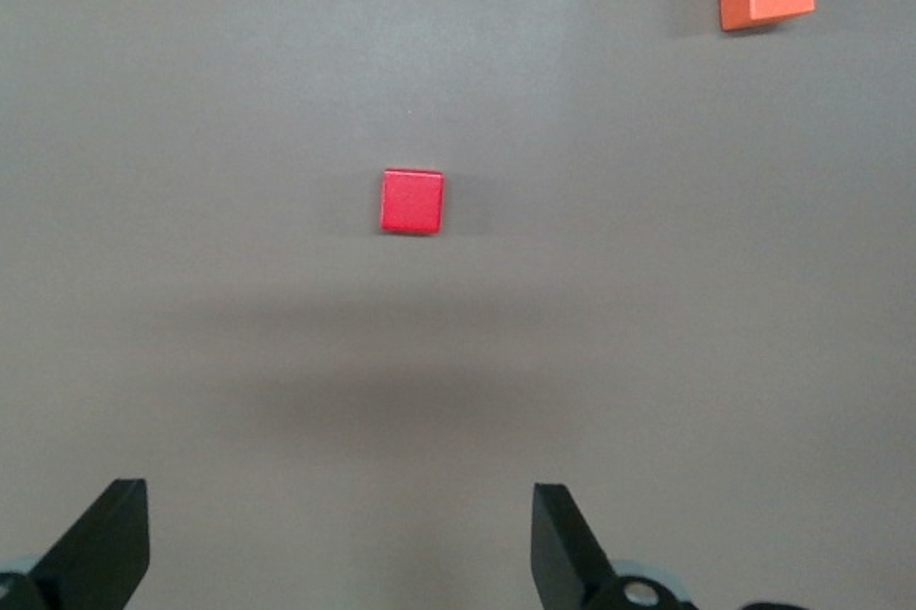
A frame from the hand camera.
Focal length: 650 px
[request] What forward distance along the gripper's axis separates the fingertips from the red block at (409, 192) (cm)? No need to be exact.
[reply] About 38 centimetres
